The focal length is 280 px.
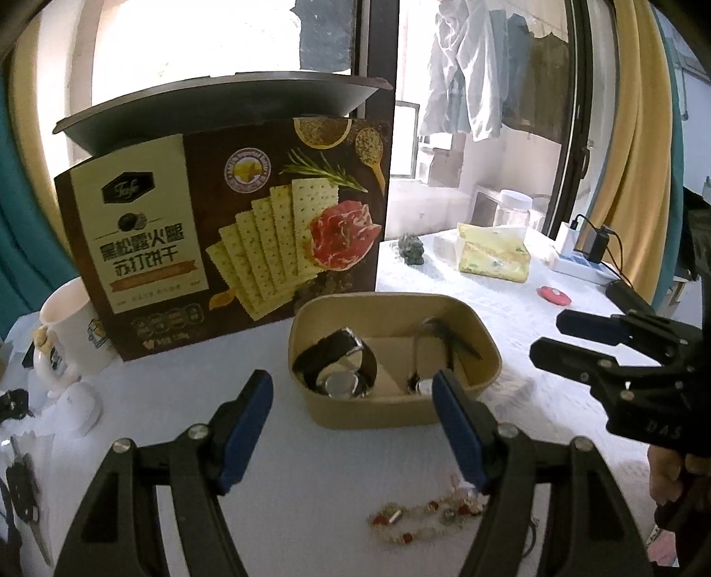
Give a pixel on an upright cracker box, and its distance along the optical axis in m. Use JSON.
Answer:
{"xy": [225, 244], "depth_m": 0.236}

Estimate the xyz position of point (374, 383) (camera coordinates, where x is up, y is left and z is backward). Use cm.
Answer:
(-8.4, -1.7, -24.2)

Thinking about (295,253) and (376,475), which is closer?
(376,475)

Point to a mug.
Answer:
(73, 332)

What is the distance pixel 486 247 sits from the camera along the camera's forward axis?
15.78 inches

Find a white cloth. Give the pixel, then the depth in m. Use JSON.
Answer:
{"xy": [308, 493], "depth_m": 0.159}

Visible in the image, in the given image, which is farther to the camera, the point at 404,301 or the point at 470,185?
the point at 470,185

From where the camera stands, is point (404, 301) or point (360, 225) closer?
point (404, 301)

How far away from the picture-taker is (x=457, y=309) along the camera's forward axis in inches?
10.46

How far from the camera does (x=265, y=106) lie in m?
0.204

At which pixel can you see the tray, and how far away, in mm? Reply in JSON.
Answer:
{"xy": [391, 415], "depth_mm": 190}

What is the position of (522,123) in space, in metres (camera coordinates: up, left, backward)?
(1.015, -1.016, -1.291)

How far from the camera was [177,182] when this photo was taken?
0.605 feet

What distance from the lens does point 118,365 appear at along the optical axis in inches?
8.83

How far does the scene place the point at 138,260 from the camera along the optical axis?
19.7 centimetres

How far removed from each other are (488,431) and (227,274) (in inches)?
9.82

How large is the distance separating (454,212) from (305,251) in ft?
7.622

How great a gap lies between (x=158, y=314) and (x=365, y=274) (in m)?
0.237

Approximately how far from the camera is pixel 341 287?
0.331 metres

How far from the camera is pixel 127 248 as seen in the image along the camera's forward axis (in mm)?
186

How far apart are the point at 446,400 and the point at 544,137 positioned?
1.798 metres
